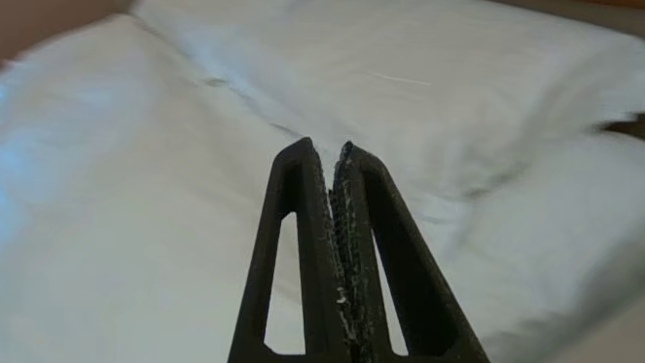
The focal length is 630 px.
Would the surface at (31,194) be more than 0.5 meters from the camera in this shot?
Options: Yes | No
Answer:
Yes
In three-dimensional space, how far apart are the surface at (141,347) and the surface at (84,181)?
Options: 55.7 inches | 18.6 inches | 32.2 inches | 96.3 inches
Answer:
18.6 inches
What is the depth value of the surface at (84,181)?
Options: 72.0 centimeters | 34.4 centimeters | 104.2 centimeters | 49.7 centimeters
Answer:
104.2 centimeters
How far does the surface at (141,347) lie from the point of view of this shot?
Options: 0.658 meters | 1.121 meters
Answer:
0.658 meters
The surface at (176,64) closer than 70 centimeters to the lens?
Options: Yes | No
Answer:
No
